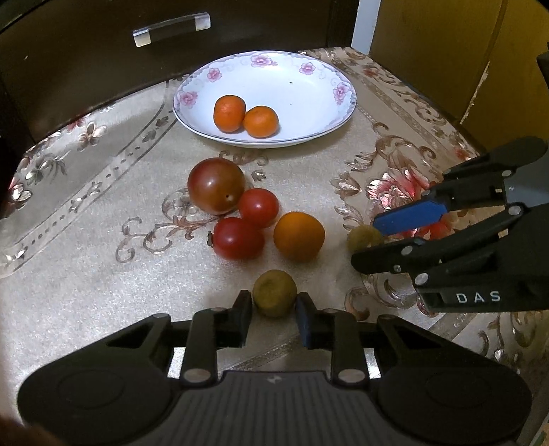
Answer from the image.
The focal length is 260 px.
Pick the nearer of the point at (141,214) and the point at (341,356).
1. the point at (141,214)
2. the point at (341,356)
2
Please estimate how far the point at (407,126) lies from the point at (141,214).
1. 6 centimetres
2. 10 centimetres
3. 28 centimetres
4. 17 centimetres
3
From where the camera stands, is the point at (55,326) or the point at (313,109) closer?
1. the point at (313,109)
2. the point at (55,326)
2
